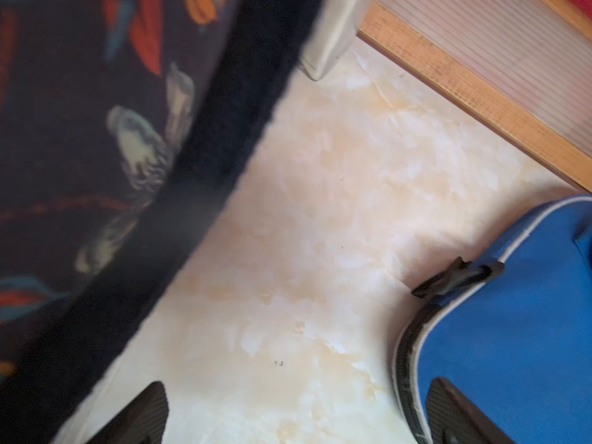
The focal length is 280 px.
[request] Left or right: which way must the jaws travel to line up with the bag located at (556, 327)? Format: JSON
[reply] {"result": "right"}
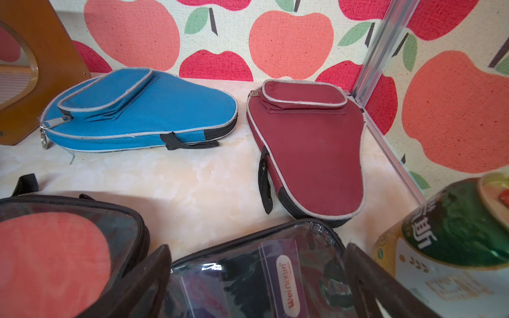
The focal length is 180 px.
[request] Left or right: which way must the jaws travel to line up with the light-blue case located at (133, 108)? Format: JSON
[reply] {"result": "left"}
